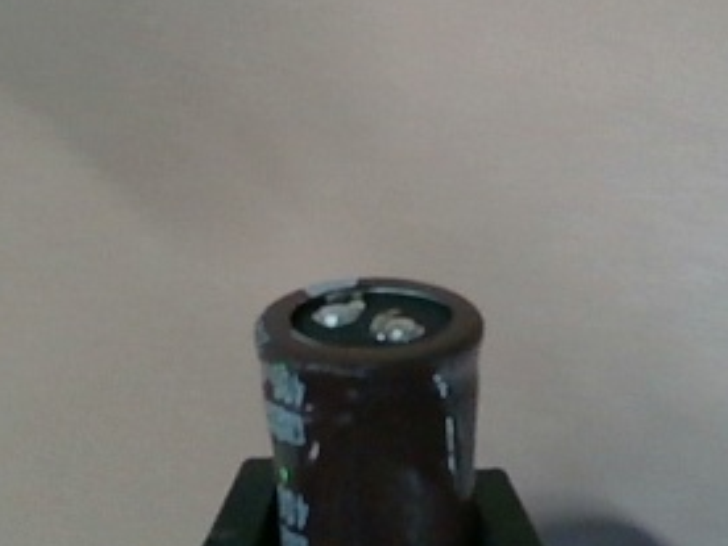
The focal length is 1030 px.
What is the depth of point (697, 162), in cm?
26.2
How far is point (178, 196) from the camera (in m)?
0.259
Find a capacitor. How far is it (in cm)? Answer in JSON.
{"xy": [367, 542], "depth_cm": 12.9}
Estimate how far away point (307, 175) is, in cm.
25.9
